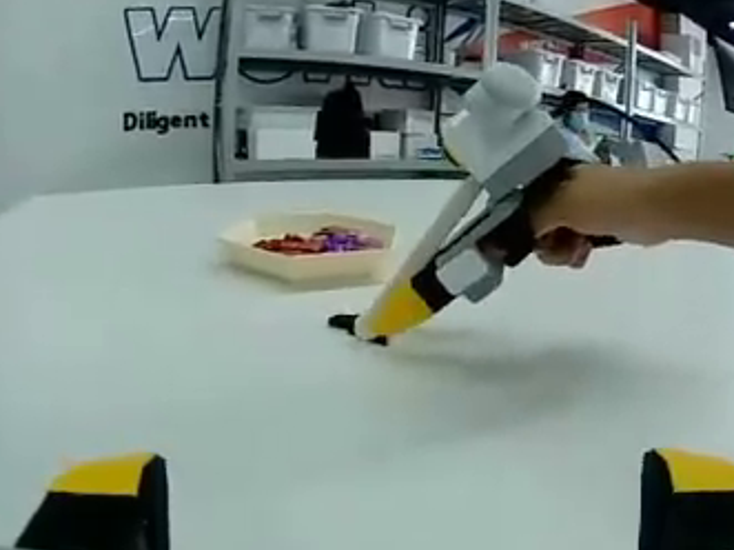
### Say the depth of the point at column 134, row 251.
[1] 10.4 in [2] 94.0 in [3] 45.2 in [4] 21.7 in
[4] 21.7 in

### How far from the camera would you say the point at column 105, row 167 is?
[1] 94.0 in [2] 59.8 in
[1] 94.0 in

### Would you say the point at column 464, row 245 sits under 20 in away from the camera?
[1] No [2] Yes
[2] Yes

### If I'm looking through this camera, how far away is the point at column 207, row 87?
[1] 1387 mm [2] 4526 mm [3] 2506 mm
[3] 2506 mm

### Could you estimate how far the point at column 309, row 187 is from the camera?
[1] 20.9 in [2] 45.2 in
[2] 45.2 in

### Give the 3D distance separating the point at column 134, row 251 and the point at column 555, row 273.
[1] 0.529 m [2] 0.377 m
[1] 0.529 m

